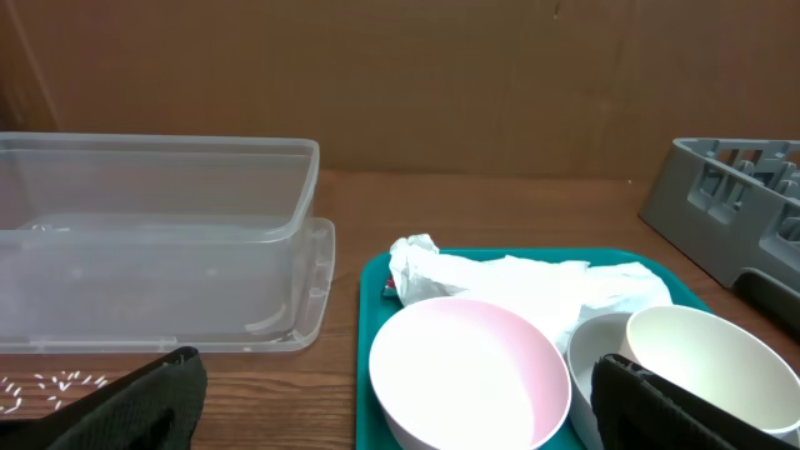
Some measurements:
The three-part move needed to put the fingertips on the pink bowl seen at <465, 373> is 5 cm right, 15 cm down and 14 cm forward.
